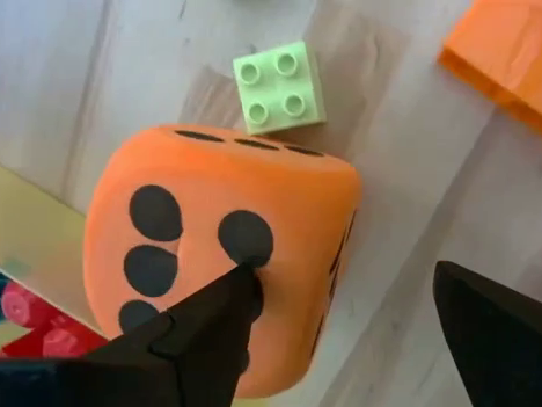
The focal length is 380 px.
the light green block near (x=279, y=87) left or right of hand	Left
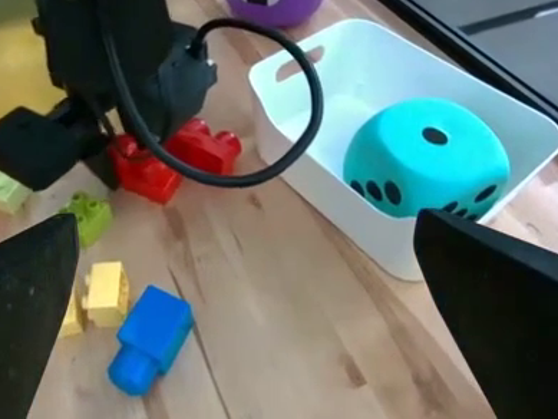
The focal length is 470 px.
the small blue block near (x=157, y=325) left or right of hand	Left
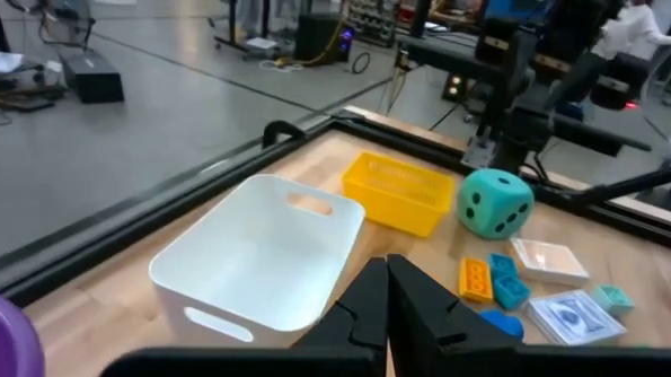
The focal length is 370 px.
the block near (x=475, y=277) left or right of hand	Right
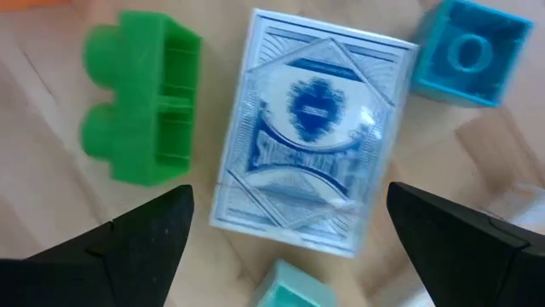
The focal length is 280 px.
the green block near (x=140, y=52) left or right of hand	Left
